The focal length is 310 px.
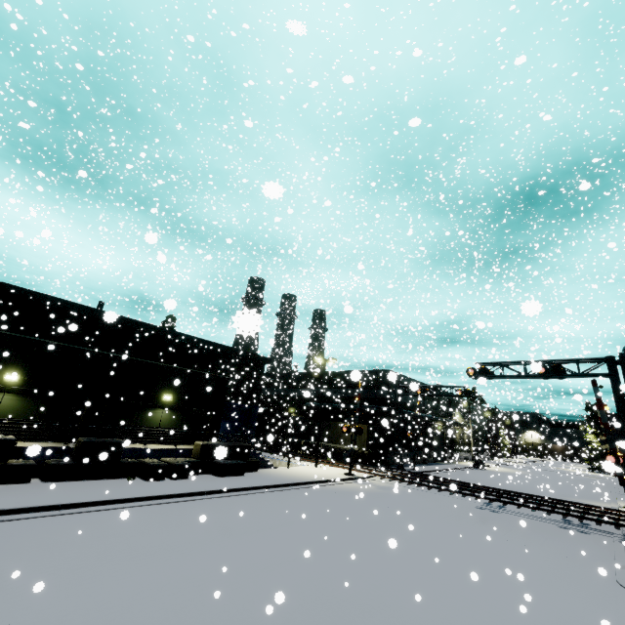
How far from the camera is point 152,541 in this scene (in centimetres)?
978

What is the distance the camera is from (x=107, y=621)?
19.7 ft

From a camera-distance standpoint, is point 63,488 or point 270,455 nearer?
point 63,488

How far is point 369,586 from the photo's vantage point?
8.41 m

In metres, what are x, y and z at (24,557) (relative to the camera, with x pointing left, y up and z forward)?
(7.40, -6.29, 8.04)

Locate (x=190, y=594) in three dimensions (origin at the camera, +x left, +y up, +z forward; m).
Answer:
(2.80, -6.48, 7.19)

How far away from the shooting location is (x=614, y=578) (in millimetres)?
10703

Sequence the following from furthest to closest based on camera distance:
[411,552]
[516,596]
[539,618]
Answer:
[411,552] → [516,596] → [539,618]

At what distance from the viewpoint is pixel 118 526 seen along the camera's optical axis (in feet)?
35.0

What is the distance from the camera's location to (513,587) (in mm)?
9234

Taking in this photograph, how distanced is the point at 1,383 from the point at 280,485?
15609 mm

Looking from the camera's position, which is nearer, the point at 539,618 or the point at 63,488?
the point at 539,618

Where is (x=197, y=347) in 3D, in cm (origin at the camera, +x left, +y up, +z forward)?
(1184, -358, 3225)

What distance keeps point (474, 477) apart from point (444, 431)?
15.0 metres

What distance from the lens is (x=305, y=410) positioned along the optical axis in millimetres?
45875

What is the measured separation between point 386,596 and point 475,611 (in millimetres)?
2143

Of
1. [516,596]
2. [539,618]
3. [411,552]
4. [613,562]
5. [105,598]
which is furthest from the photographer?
[613,562]

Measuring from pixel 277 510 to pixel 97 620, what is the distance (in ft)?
31.2

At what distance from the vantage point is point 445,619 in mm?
7246

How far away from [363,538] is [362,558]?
77.2 inches

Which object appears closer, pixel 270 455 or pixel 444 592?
pixel 444 592

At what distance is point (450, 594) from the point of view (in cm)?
845

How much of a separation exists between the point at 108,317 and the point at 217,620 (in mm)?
6811
